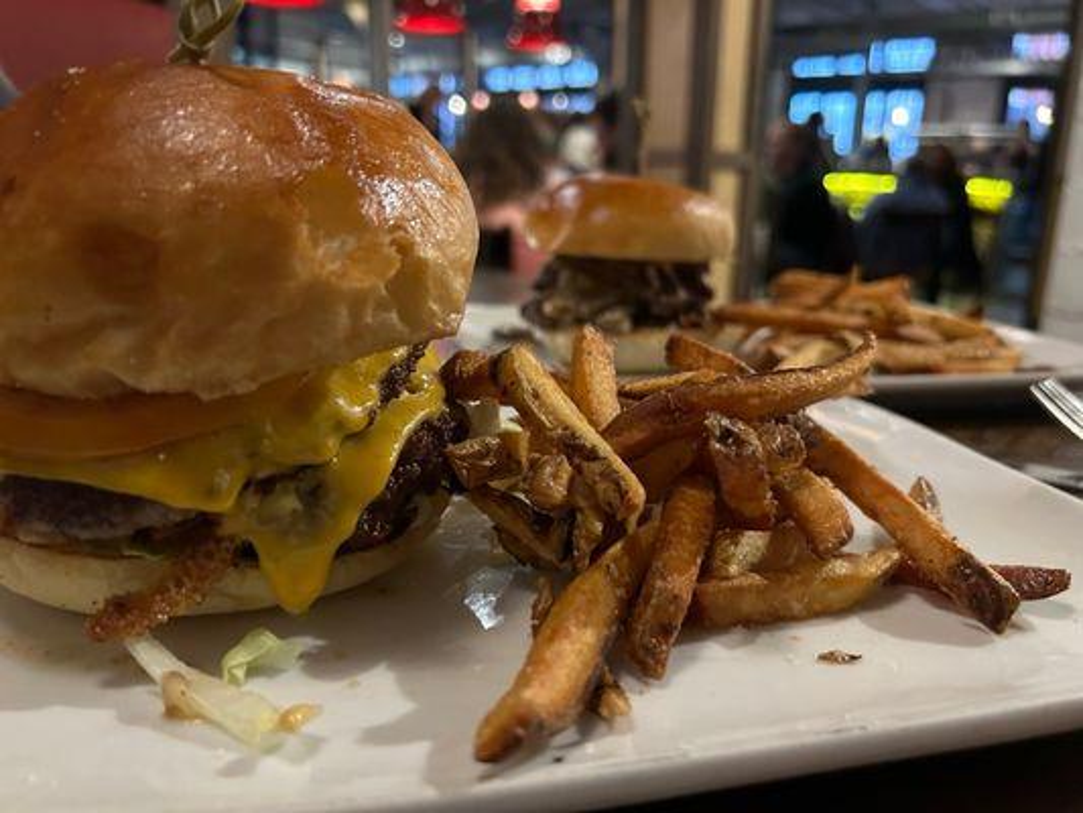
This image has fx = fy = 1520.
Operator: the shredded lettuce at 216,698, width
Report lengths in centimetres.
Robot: 1.0 centimeters
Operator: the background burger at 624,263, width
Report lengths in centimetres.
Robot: 11.1 centimeters
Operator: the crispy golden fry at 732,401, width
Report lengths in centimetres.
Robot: 1.1 centimeters
